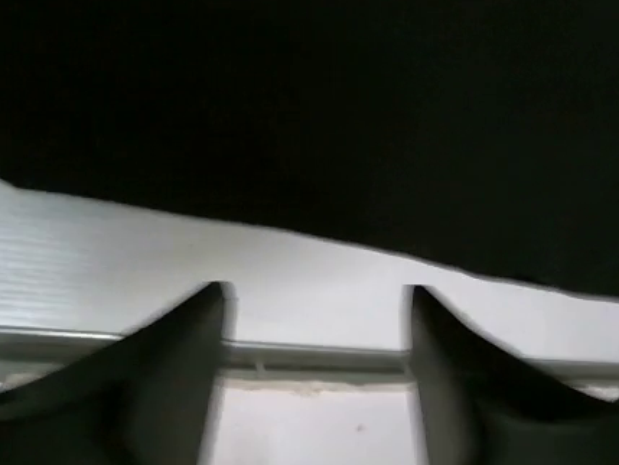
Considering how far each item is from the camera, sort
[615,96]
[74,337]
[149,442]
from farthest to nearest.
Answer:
[74,337], [615,96], [149,442]

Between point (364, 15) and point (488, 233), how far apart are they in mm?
108

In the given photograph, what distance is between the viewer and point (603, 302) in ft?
0.951

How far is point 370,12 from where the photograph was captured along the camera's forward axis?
130 millimetres

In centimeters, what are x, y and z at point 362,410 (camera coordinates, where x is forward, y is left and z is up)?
(31.7, -3.0, -10.0)

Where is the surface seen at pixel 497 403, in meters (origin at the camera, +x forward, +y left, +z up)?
(0.071, -0.024, -0.022)

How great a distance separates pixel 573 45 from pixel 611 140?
44 millimetres

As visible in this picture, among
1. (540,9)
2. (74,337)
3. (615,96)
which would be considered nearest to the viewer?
(540,9)

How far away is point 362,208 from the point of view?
18.4cm

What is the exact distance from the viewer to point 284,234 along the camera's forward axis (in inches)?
7.78

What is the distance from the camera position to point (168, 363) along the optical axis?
9.5cm

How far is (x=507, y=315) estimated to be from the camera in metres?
0.277

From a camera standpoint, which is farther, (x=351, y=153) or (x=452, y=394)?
(x=351, y=153)

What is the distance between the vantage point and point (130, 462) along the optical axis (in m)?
0.079

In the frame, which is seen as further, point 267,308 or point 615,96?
point 267,308

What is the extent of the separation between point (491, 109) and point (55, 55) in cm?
11.2

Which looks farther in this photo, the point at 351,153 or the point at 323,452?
the point at 323,452

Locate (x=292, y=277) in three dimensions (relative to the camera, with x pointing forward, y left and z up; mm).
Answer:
(218, 6, -17)

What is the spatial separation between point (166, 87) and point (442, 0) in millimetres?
69

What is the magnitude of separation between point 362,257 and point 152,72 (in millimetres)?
109

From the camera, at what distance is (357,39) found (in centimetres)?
13.5

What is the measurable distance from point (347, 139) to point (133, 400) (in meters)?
0.099

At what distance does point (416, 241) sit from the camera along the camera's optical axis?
0.682 ft
